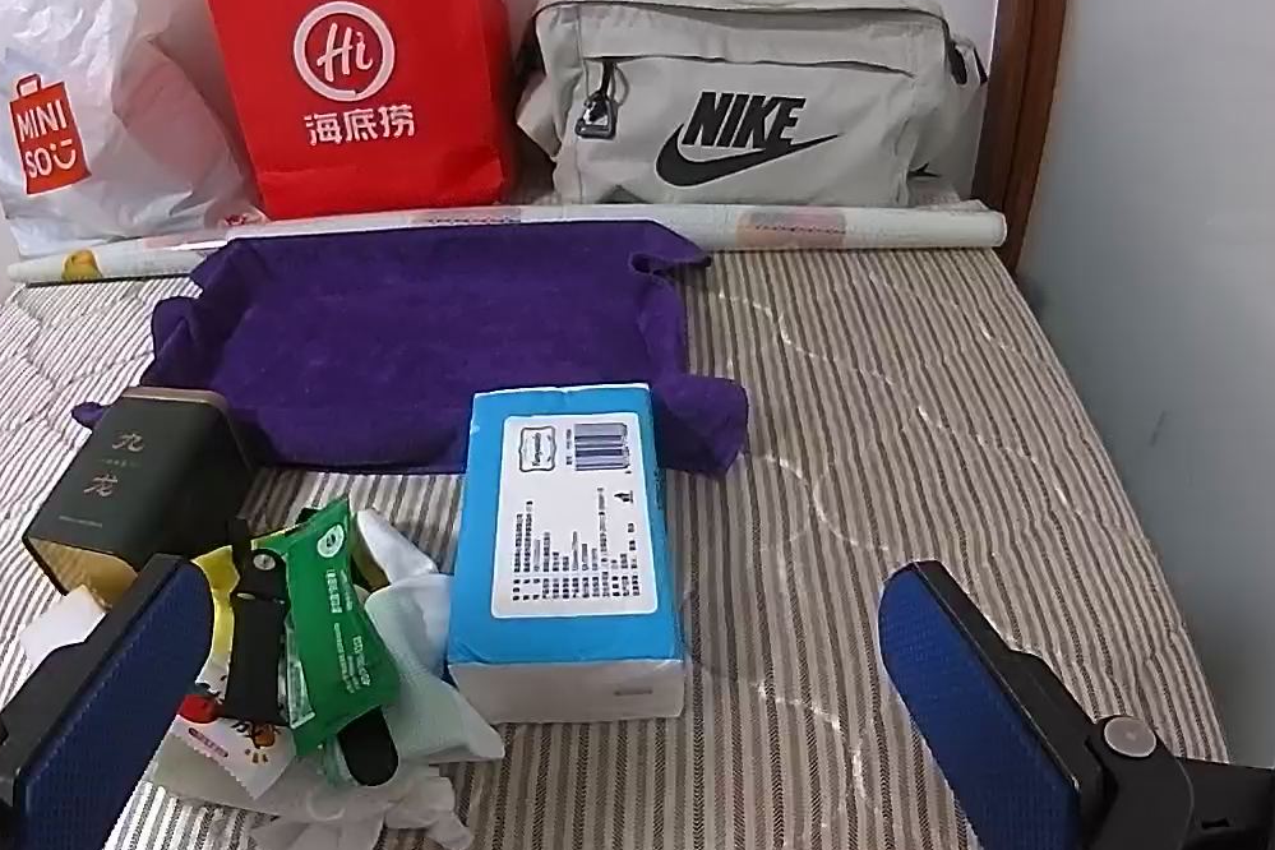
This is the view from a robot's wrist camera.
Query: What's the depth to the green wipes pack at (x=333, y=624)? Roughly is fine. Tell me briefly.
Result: 308 mm, roughly.
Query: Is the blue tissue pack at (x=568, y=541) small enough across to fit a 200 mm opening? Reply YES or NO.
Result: YES
